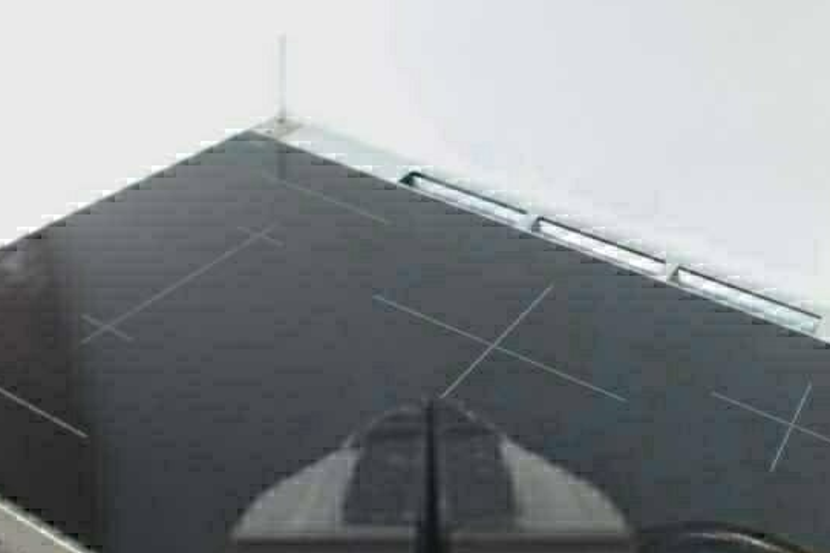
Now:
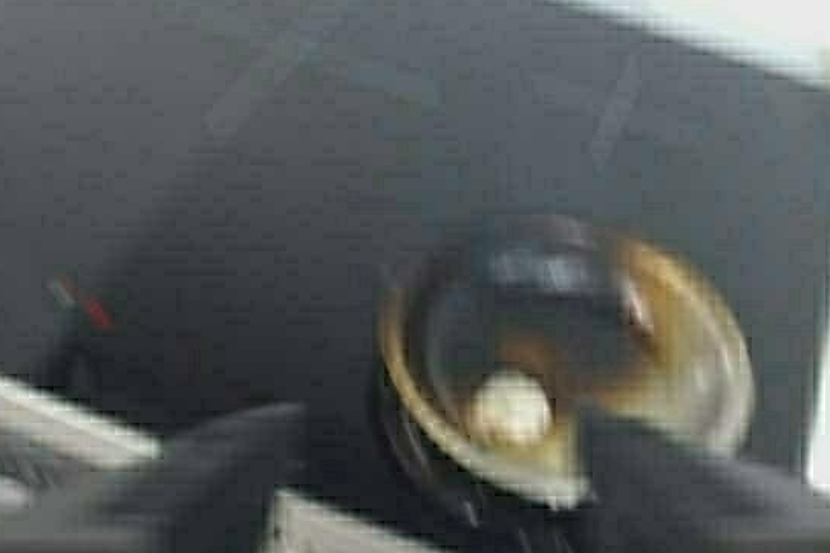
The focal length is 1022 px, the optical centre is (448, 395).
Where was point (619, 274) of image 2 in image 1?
out of view
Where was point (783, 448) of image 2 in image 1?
out of view
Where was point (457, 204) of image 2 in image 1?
[646, 526]
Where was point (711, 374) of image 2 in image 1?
out of view
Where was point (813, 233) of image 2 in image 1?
out of view
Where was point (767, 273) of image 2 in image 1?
out of view
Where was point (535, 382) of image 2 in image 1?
out of view
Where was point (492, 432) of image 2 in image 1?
out of view
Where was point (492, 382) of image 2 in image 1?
out of view
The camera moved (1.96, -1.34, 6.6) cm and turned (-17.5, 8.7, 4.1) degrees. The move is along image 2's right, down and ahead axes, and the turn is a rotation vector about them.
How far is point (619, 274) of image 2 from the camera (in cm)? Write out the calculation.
Same point in image 1: out of view, so can't triangulate
Depth ≈ 56.3 cm
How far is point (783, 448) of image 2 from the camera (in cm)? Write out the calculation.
Same point in image 1: out of view, so can't triangulate
Depth ≈ 52.7 cm
